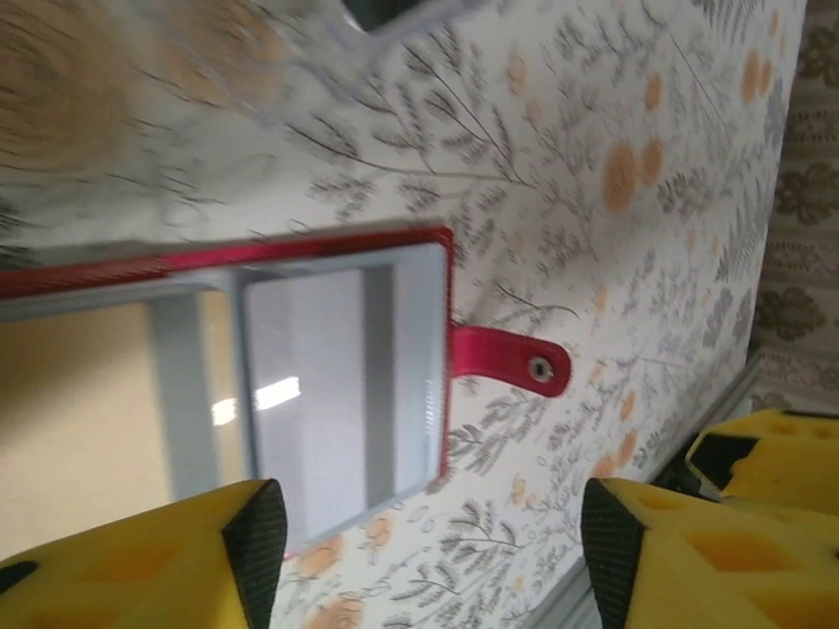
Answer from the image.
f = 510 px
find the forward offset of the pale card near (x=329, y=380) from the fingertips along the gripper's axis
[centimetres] 6.2 centimetres
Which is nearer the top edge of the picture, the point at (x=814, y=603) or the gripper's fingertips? the gripper's fingertips
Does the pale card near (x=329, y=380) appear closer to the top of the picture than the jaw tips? yes
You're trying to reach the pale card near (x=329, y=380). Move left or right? left
